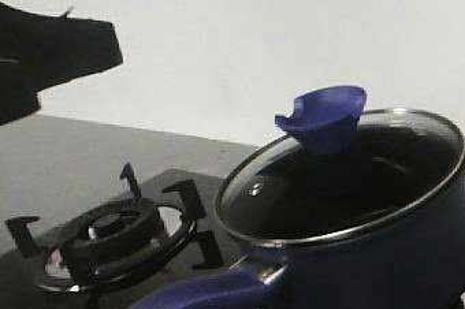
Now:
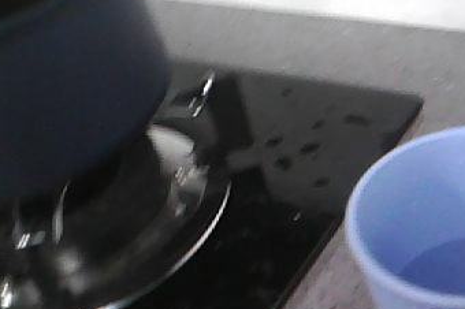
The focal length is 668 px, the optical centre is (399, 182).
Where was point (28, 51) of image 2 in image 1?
[413, 237]
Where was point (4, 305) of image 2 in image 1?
out of view
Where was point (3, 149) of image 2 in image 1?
[384, 304]
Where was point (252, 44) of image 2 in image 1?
out of view
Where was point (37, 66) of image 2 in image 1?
[416, 247]
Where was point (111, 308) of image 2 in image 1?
out of view
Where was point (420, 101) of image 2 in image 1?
out of view
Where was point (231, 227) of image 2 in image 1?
out of view
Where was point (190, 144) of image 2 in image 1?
out of view
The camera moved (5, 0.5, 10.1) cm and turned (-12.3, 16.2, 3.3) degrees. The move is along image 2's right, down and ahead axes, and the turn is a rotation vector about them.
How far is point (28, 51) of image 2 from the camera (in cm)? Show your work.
Match in image 1: (413, 237)
Lens distortion: small
Without the rotation = (413, 237) rotated by (12.3, -16.2, -3.3) degrees = (218, 96)
Disparity in x = 218 - 28 = 190 px
Pixels from centre = 218 - 399 = -181 px
Depth = (focal length * move right - pixels from centre * move ahead) / disparity = (668 * 5 - (-181) * 10.1) / 190 = (3340 - (-1828.1)) / 190 = 5168.1 / 190 = 27.2 cm
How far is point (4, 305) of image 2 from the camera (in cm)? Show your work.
Match in image 1: out of view, so can't triangulate
Estimated depth ~ 33.6 cm
